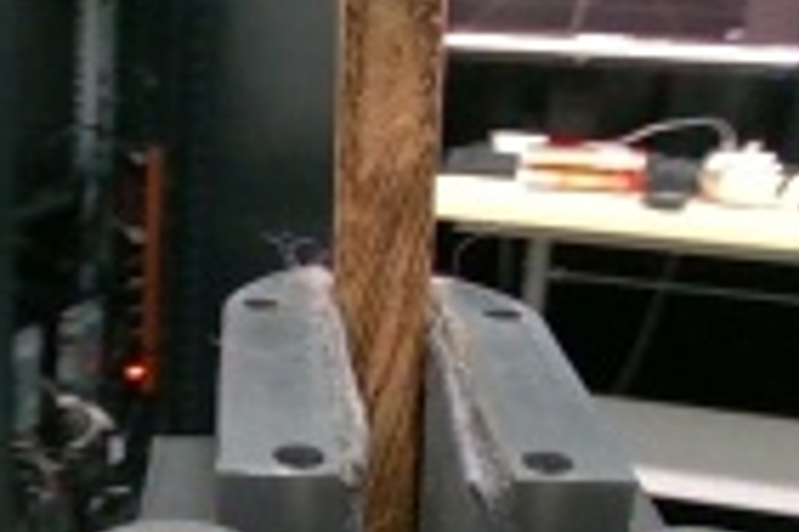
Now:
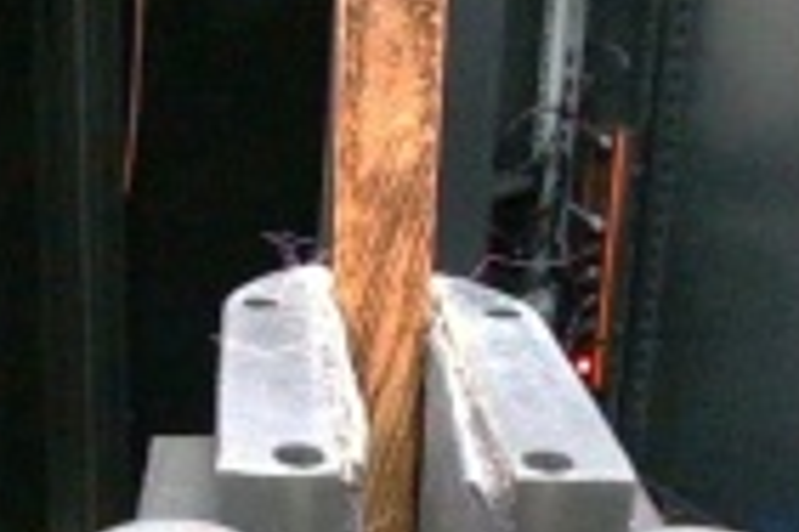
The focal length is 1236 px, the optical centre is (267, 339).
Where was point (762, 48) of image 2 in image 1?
[268, 73]
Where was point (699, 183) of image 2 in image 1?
[226, 197]
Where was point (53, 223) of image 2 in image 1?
out of view
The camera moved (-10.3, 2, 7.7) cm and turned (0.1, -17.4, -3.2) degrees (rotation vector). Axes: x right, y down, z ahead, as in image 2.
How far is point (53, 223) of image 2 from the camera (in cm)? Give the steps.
Same point in image 1: out of view, so can't triangulate
Depth by eye ≈ 148.6 cm
